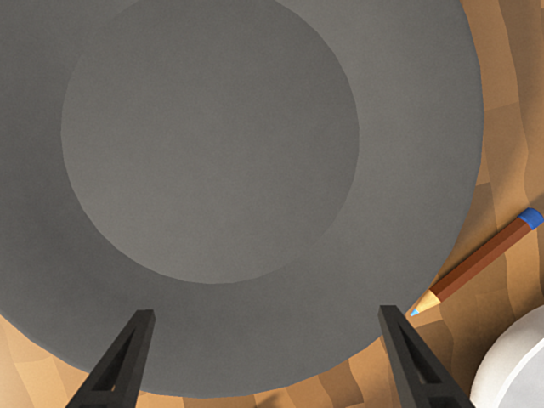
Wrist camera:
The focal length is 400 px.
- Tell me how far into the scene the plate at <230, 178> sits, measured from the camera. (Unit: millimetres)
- Approximately 203 mm.
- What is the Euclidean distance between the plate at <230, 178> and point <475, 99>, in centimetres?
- It comes to 12.1 cm.
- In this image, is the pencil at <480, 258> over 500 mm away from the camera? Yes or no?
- No
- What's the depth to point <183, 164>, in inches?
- 7.9 in.
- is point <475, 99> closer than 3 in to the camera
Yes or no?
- No
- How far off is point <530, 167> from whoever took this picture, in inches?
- Depth: 8.6 in.
